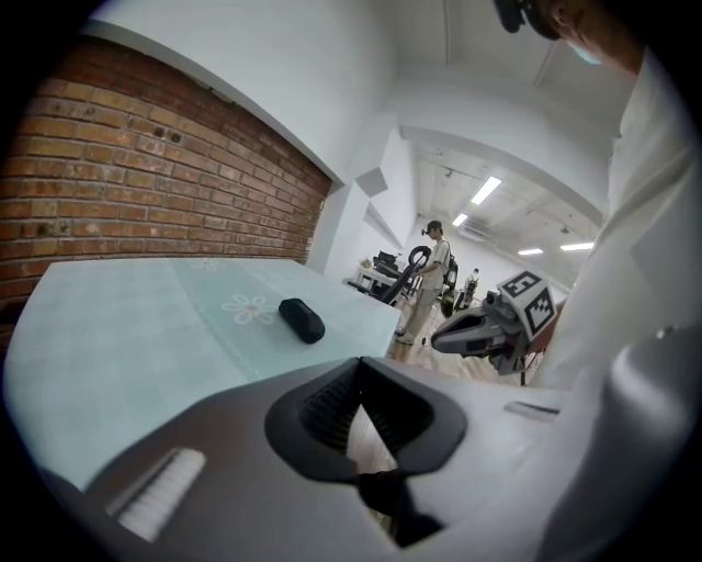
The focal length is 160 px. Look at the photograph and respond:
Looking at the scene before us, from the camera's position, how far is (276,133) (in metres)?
0.65

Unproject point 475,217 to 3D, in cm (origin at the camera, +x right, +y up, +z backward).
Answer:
(371.5, 183.3, -422.7)

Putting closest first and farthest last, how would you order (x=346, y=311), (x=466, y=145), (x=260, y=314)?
(x=260, y=314) → (x=346, y=311) → (x=466, y=145)

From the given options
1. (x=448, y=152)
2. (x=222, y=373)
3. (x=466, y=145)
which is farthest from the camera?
(x=448, y=152)

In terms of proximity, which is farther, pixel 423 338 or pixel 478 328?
pixel 423 338

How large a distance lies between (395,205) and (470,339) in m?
2.87

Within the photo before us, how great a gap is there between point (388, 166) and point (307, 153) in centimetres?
76.2

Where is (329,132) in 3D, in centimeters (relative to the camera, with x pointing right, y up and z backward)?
(-15.1, 89.0, -80.9)

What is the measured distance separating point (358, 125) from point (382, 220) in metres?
1.52

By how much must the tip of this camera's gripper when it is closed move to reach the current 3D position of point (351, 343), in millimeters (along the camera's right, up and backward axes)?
(-16, -130, -331)

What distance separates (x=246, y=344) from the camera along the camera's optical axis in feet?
0.94

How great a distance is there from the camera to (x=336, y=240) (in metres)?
1.30

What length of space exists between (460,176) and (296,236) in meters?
3.63

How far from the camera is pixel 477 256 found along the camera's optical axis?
4.47 meters

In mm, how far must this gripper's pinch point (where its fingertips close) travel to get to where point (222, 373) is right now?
261

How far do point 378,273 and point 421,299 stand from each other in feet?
2.18

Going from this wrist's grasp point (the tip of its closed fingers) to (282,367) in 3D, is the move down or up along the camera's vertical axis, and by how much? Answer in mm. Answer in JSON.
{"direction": "down", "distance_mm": 117}

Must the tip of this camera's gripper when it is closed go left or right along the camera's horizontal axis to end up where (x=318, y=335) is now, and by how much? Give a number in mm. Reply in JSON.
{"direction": "left", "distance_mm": 92}

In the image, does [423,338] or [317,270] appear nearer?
[317,270]

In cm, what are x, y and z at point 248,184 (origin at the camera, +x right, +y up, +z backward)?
(-52.6, 46.1, -67.2)

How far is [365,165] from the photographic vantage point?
112.4 centimetres

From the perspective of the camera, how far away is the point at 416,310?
2.09 m

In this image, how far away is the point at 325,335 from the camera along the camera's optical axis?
16.91 inches

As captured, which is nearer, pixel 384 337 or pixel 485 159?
pixel 384 337

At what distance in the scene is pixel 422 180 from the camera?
3666 mm

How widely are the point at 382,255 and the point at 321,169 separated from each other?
1.93 meters

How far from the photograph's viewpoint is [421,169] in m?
3.19
